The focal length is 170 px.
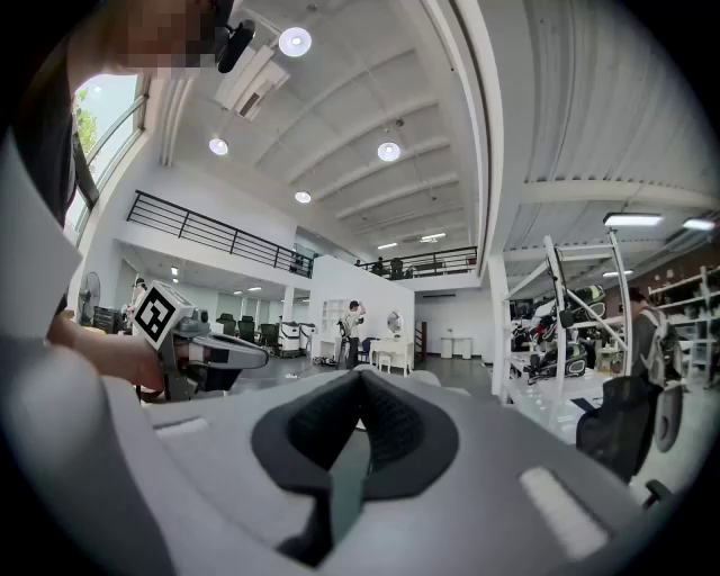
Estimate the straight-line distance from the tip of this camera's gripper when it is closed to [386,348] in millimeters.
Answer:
4169

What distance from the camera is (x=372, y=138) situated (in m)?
4.157

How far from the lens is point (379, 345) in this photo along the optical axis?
4.082 meters

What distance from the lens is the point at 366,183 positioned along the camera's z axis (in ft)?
19.602

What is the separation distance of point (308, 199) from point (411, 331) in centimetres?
516.0

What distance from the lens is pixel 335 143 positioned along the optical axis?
419.5 cm

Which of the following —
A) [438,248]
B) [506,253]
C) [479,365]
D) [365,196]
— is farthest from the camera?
[438,248]

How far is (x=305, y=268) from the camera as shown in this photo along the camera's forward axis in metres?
6.781

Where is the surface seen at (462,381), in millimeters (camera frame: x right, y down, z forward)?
(2183, 2017, 3024)

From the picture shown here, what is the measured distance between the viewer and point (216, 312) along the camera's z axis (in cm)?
700.8

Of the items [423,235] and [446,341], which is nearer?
[446,341]

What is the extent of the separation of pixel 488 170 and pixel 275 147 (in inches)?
235.51

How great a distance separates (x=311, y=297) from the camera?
6202 millimetres

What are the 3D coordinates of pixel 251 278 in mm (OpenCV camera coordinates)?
(-3497, -294, 4884)

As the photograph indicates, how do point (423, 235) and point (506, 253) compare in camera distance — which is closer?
point (506, 253)

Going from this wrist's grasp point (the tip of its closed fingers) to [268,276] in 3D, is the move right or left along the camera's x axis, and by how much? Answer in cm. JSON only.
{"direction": "left", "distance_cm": 301.6}

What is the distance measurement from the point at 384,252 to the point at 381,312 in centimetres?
589.5

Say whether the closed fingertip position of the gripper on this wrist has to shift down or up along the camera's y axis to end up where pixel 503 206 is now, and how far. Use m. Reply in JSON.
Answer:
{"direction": "up", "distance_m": 0.918}

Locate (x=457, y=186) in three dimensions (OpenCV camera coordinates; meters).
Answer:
(3.657, -3.841, 5.344)

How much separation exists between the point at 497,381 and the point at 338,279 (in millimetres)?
5028

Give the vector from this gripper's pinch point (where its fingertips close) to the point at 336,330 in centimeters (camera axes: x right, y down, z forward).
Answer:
(-72.4, 126.5, 500.7)

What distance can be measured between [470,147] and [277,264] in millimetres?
6785

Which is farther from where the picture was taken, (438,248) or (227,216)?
(438,248)

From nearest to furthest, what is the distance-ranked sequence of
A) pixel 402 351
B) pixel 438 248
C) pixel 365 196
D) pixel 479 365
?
pixel 402 351 < pixel 479 365 < pixel 365 196 < pixel 438 248

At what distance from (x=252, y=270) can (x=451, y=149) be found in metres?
7.363

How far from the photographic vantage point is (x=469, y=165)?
11.989 feet

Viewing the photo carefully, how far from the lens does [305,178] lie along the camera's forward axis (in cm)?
567.6
